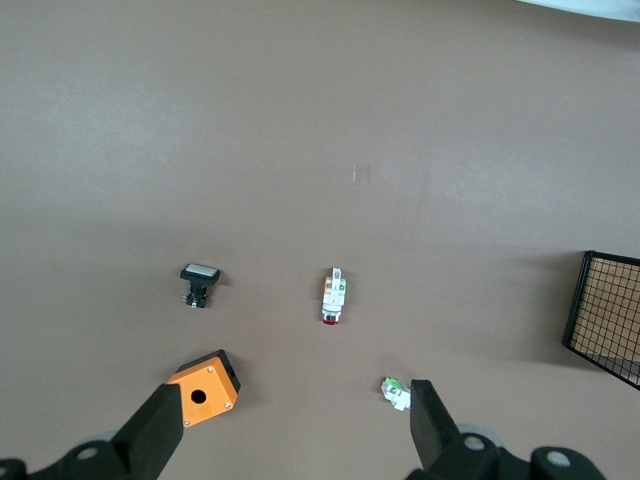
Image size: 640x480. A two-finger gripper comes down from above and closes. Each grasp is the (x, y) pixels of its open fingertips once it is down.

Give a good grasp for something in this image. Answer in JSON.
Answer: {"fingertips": [[372, 388], [412, 387]]}

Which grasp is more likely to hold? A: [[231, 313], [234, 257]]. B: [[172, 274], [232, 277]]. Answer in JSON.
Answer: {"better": "B", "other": "misses"}

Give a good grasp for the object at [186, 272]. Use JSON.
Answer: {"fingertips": [[177, 265], [221, 291]]}

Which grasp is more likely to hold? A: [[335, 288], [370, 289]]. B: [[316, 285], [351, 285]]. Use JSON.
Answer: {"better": "B", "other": "finger_hits_object"}

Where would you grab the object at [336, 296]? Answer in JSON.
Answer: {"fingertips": [[317, 293], [349, 296]]}

